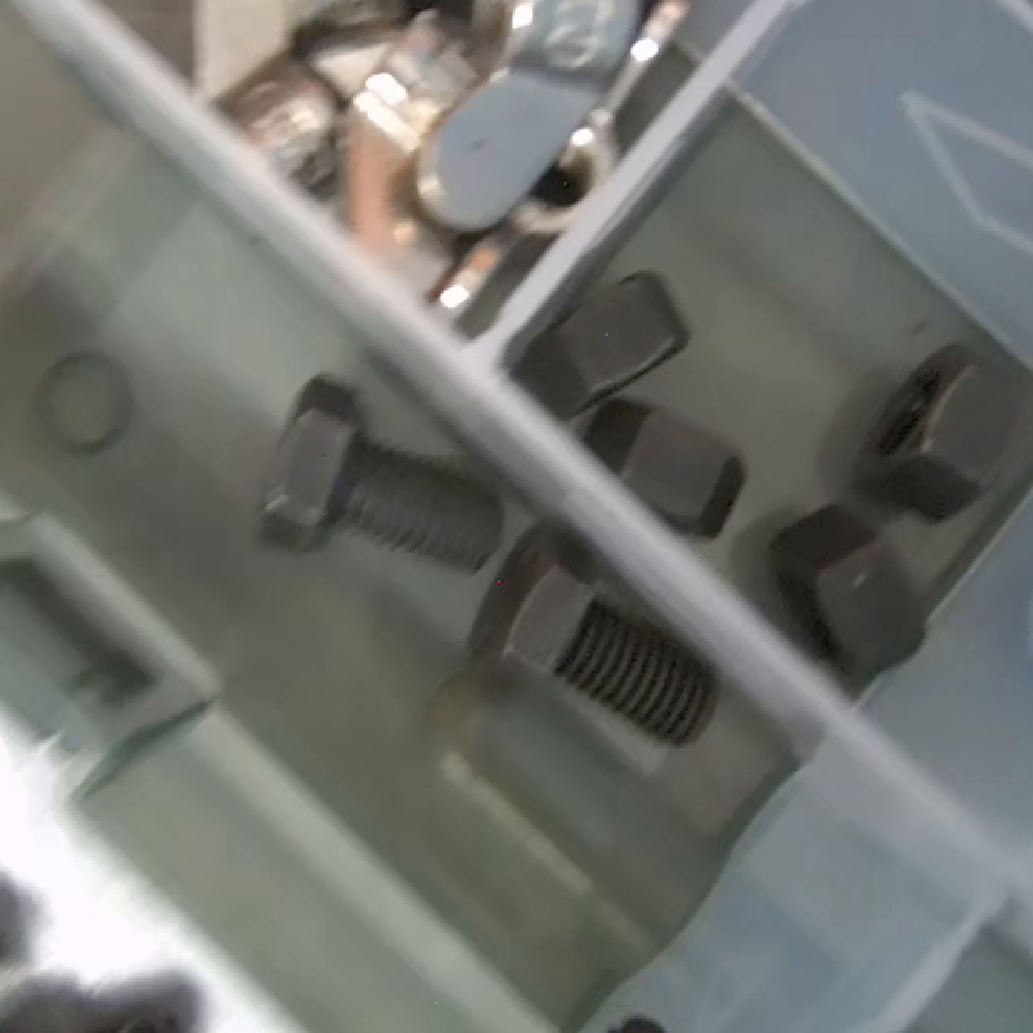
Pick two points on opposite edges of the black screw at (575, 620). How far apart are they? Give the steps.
Physical span ≈ 3.6 cm
Edge pixels: (493, 582), (715, 686)
Span in the image = √((715 − 493)² + (686 − 582)²) = 245 px
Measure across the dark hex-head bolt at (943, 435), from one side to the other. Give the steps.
Physical span ≈ 1.9 cm
Edge pixels: (883, 405), (999, 463)
Span in the image = √((999 − 883)² + (463 − 405)²) = 130 px
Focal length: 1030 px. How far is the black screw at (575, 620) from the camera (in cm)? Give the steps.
Depth = focal length × physical span / span in the image = 1030 × 3.6 / 245 = 15.1 cm
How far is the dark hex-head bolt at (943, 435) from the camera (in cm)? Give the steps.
Depth = focal length × physical span / span in the image = 1030 × 1.9 / 130 = 15.1 cm
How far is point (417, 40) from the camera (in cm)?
14.1
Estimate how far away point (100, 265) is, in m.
0.168
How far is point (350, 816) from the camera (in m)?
0.164
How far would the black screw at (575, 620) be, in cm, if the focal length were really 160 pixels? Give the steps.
Depth = focal length × physical span / span in the image = 160 × 3.6 / 245 = 2.4 cm
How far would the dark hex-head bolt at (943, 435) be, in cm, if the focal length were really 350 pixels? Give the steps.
Depth = focal length × physical span / span in the image = 350 × 1.9 / 130 = 5.1 cm
